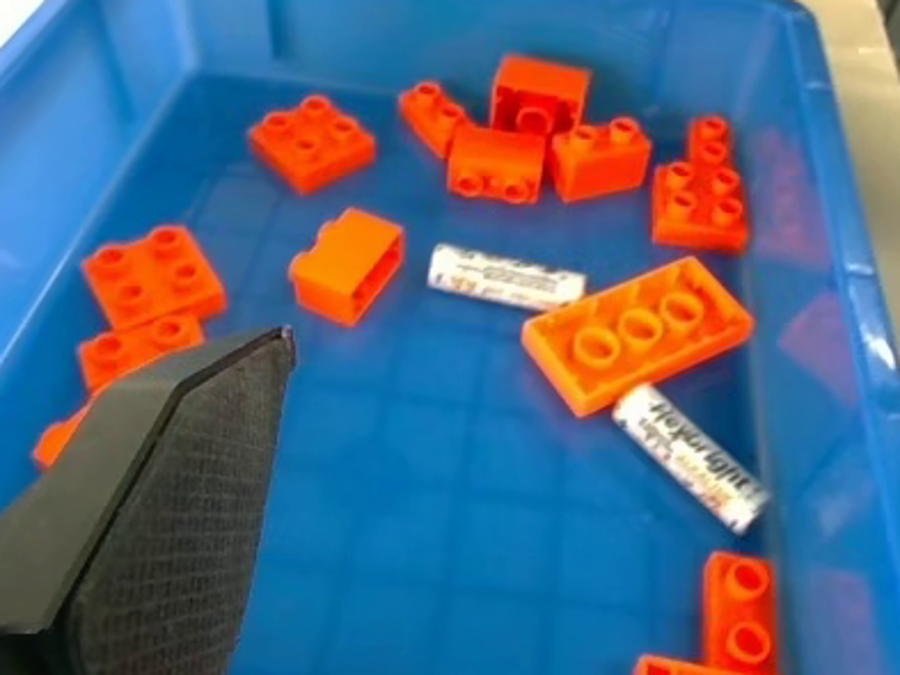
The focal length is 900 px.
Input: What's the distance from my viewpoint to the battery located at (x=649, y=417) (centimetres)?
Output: 23 centimetres
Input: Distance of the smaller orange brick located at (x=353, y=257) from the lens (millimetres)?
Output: 256 millimetres
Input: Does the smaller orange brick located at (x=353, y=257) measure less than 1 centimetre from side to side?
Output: No
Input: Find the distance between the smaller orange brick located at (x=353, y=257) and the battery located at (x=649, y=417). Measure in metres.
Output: 0.09 metres
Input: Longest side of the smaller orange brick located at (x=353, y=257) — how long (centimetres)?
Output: 3 centimetres
